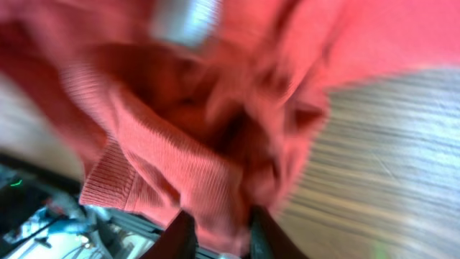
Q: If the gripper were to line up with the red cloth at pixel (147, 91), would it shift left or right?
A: left
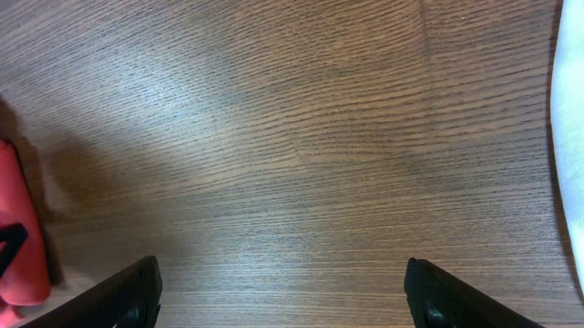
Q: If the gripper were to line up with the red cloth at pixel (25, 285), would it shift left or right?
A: left
